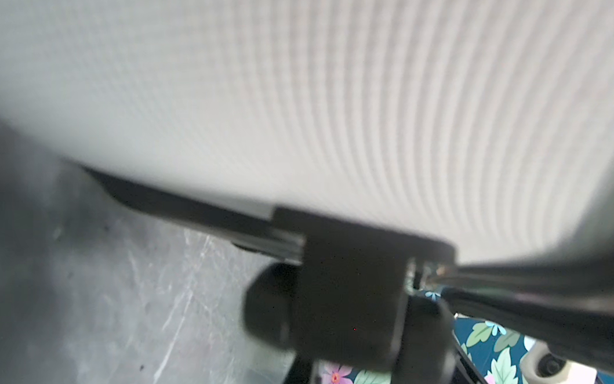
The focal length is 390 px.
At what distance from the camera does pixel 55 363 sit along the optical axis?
88 mm

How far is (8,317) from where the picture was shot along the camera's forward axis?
0.252 ft

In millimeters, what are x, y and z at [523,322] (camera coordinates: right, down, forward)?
(40, 22, 70)

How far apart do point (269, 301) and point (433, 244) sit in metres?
0.025

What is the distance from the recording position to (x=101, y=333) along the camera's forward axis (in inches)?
3.89

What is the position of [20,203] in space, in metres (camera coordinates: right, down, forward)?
(-0.047, 0.001, 0.074)

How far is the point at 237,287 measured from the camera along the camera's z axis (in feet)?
0.548

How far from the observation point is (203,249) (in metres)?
0.138

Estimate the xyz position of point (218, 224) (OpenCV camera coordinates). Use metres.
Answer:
(-0.014, 0.005, 0.071)

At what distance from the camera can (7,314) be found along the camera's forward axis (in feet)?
0.252

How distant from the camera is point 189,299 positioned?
133mm

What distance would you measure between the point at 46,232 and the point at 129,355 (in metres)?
0.042

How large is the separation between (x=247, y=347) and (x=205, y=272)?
2.39 inches

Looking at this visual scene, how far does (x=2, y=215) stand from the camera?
72 mm

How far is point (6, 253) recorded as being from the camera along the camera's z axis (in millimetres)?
74
